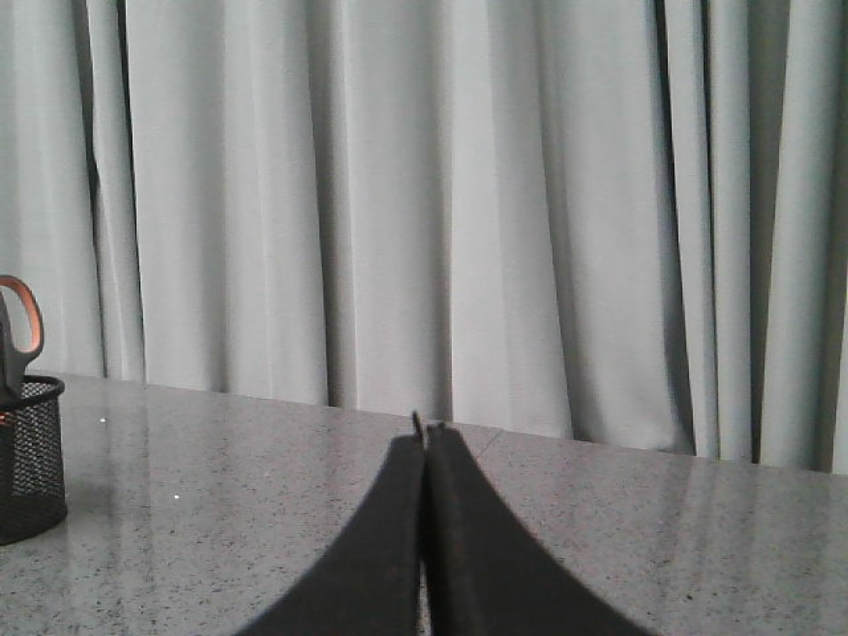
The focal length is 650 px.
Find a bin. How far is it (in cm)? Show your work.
Pixel: (29, 457)
Edges: (33, 376), (33, 534)
Size in pixels = 534 - 376 = 158 px
Real size: about 11.8 cm
Distance = focal length * real size / size in pixels = 650 * 11.8 / 158 = 48.5 cm
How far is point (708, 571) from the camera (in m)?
0.410
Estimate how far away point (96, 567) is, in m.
0.406
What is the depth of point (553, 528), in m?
0.468
